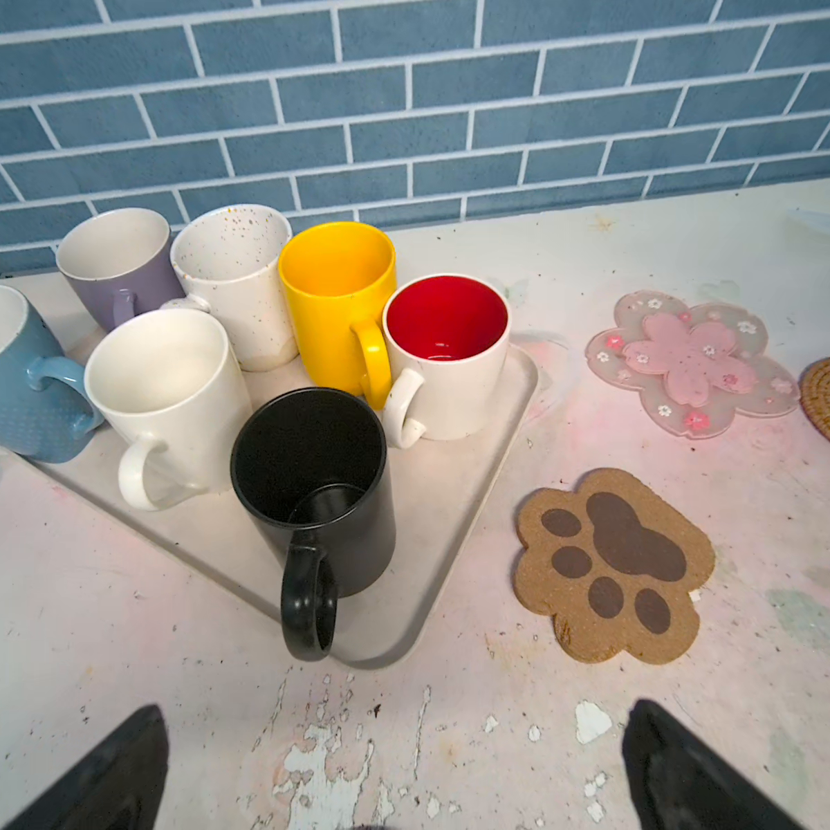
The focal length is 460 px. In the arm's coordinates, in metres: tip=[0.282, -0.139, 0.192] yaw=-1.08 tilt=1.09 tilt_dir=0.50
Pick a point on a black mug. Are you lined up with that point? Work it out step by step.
Black mug: pixel (310, 479)
Spot straight below the gripper: (399, 763)
Offset right in the image ≈ -0.060 m
Offset up in the image ≈ 0.151 m
Image right, in the arm's axes = (cos(yaw), sin(yaw)) = (cos(-1.08), sin(-1.08)) = (0.471, -0.882)
Image up, in the arm's axes = (-sin(yaw), cos(yaw)) = (0.882, 0.471)
Move = offset right × image right + offset up × image up = -0.060 × (0.471, -0.882) + 0.151 × (0.882, 0.471) = (0.105, 0.124) m
Goal = tip + move = (0.282, -0.139) + (0.105, 0.124) = (0.387, -0.015) m
Distance to move = √(0.105² + 0.124²) = 0.162 m
Lined up (within 0.02 m)? 0.162 ≥ 0.02, so no
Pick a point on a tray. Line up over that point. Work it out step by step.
Tray: pixel (444, 474)
Spot straight below the gripper: (399, 763)
Offset right in the image ≈ 0.034 m
Offset up in the image ≈ 0.165 m
Image right, in the arm's axes = (cos(yaw), sin(yaw)) = (cos(-1.08), sin(-1.08)) = (0.471, -0.882)
Image up, in the arm's axes = (-sin(yaw), cos(yaw)) = (0.882, 0.471)
Move = offset right × image right + offset up × image up = 0.034 × (0.471, -0.882) + 0.165 × (0.882, 0.471) = (0.162, 0.048) m
Goal = tip + move = (0.282, -0.139) + (0.162, 0.048) = (0.444, -0.091) m
Distance to move = √(0.162² + 0.048²) = 0.169 m
Lined up before the move (within 0.02 m)? 0.169 ≥ 0.02, so no
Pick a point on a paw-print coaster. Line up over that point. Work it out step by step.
Paw-print coaster: pixel (615, 560)
Spot straight below the gripper: (399, 763)
Offset right in the image ≈ 0.140 m
Offset up in the image ≈ 0.102 m
Image right, in the arm's axes = (cos(yaw), sin(yaw)) = (cos(-1.08), sin(-1.08)) = (0.471, -0.882)
Image up, in the arm's axes = (-sin(yaw), cos(yaw)) = (0.882, 0.471)
Move = offset right × image right + offset up × image up = 0.140 × (0.471, -0.882) + 0.102 × (0.882, 0.471) = (0.156, -0.075) m
Goal = tip + move = (0.282, -0.139) + (0.156, -0.075) = (0.438, -0.214) m
Distance to move = √(0.156² + (-0.075)²) = 0.173 m
Lined up before the move (within 0.02 m)? 0.173 ≥ 0.02, so no
